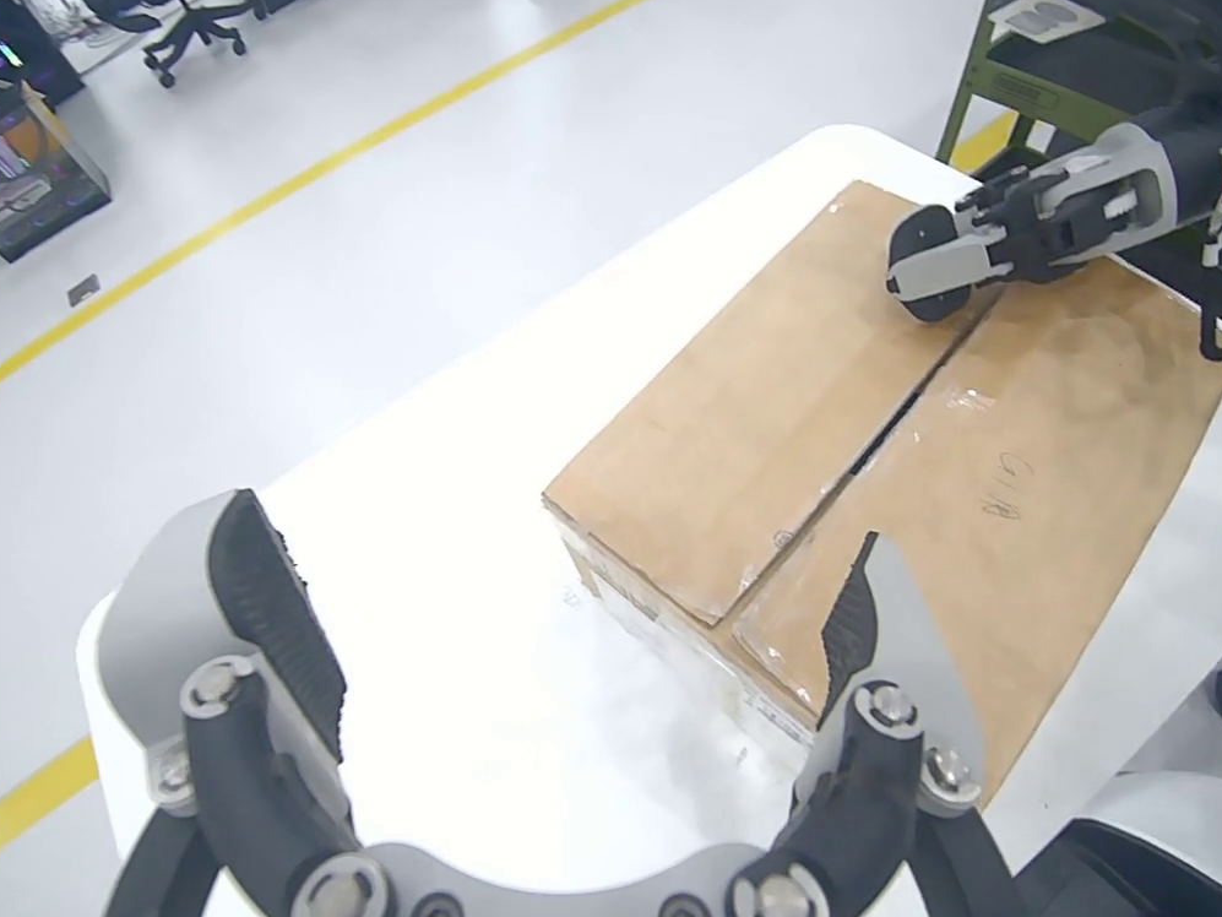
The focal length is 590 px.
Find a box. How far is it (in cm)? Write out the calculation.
Pixel: (1022, 439)
Edges: (689, 345), (1107, 608)
Size in pixels = √((1107 − 689)² + (608 − 345)²) = 494 px
True size ≈ 24.2 cm
Distance = focal length × true size / size in pixels = 590 × 24.2 / 494 = 28.9 cm
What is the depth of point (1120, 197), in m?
0.249
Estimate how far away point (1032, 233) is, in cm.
26.6
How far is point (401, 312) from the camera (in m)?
1.598
